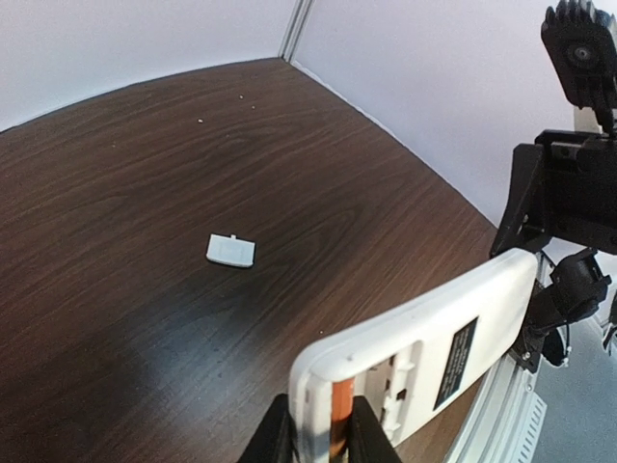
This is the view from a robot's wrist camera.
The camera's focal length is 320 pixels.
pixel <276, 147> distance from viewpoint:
0.474 m
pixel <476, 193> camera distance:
0.607 m
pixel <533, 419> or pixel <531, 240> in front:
Pixel <531, 240>
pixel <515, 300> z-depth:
0.120 m
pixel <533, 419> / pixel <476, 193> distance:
0.440 m
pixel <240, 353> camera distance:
0.279 m
